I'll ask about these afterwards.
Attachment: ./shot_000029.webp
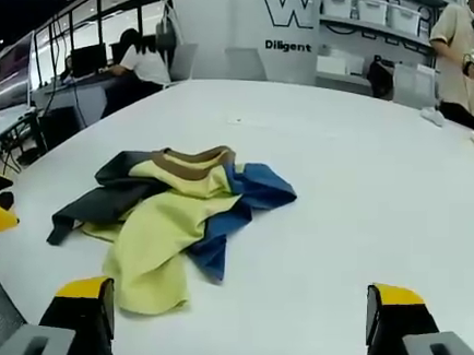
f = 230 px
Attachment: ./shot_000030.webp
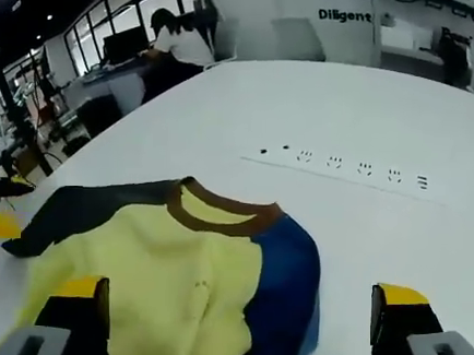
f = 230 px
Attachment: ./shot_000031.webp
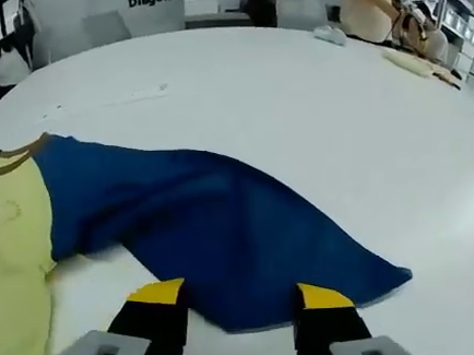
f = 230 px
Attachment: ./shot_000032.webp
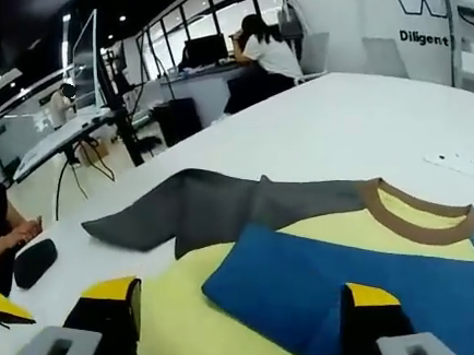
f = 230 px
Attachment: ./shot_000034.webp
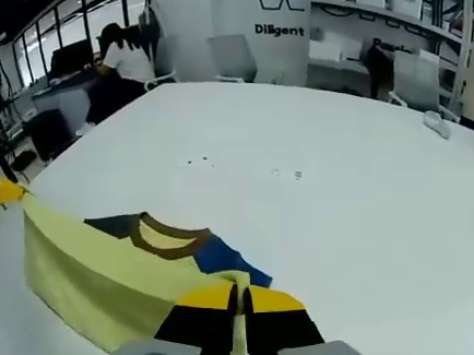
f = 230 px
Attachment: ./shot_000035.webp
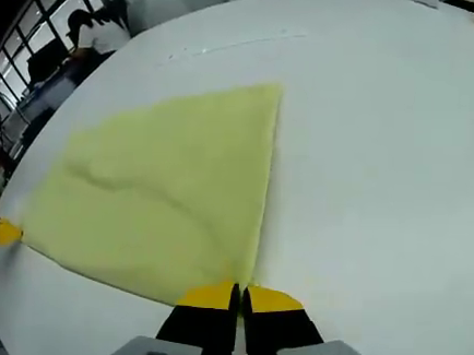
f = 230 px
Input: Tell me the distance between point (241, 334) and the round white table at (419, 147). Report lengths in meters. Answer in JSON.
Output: {"value_m": 0.19}
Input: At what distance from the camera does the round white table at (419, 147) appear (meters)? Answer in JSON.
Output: {"value_m": 0.14}
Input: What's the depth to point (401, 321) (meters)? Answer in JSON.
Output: {"value_m": 0.08}
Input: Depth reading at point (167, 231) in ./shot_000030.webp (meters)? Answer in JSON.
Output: {"value_m": 0.24}
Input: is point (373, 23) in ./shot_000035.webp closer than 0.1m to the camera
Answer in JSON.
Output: {"value": false}
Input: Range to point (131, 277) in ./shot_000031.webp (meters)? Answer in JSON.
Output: {"value_m": 0.13}
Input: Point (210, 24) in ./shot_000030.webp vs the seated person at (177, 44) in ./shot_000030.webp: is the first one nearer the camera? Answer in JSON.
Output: {"value": false}
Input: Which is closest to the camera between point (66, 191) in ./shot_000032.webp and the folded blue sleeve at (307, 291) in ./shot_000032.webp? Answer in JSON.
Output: {"value": "folded blue sleeve at (307, 291) in ./shot_000032.webp"}
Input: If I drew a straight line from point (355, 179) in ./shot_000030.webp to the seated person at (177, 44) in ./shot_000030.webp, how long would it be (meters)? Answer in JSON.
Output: {"value_m": 1.81}
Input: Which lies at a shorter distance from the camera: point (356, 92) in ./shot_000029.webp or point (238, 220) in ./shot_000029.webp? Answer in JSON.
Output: {"value": "point (238, 220) in ./shot_000029.webp"}
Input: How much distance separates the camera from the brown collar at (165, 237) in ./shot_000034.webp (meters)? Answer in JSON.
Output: {"value_m": 0.34}
